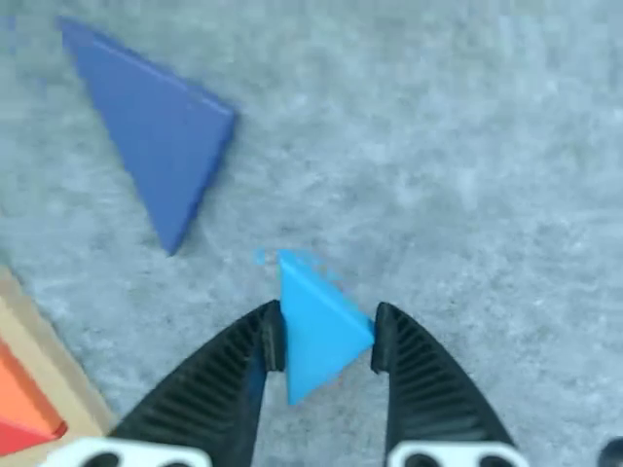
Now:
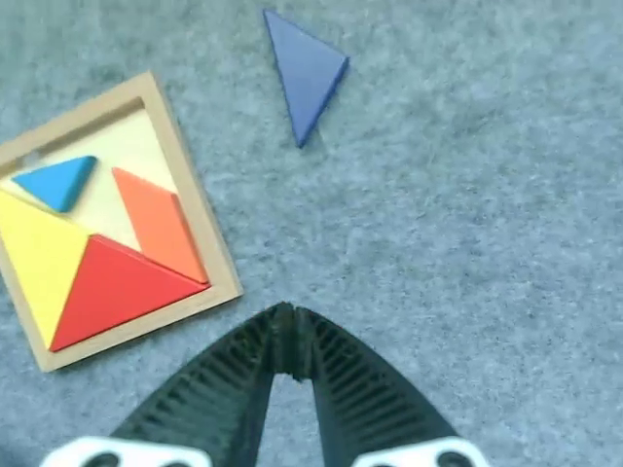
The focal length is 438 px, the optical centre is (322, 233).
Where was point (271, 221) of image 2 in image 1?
[145, 345]
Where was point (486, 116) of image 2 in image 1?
[470, 204]
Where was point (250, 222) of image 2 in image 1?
[115, 343]
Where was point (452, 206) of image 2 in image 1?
hidden
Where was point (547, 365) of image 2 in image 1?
out of view
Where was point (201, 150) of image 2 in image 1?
[15, 244]
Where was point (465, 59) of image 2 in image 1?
[443, 112]
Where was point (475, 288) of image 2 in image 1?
hidden
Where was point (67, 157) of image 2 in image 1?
out of view
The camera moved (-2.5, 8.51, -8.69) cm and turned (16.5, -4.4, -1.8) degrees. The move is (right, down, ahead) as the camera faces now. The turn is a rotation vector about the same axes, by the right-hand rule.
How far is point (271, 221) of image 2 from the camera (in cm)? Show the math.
Same point in image 1: (145, 345)
Lens distortion: small
Without the rotation = (145, 345) rotated by (-16.5, 4.4, 1.8) degrees = (158, 483)
Shift in y = 483 − 221 = 262 px
Pixels from centre = 483 − 233 = 250 px
Depth = (focal length × move down − pixels from centre × move ahead) / shift = (438 × 8.51 − 250 × (-8.69)) / 262 = (3727.38 − (-2172.5)) / 262 = 5899.88 / 262 = 22.5 cm
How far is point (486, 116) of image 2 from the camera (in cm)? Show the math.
Same point in image 1: (470, 204)
Lens distortion: small
Without the rotation = (470, 204) rotated by (-16.5, 4.4, 1.8) degrees = (512, 338)
Shift in y = 338 − 116 = 222 px
Pixels from centre = 338 − 233 = 105 px
Depth = (focal length × move down − pixels from centre × move ahead) / shift = (438 × 8.51 − 105 × (-8.69)) / 222 = (3727.38 − (-912.45)) / 222 = 4639.83 / 222 = 20.9 cm
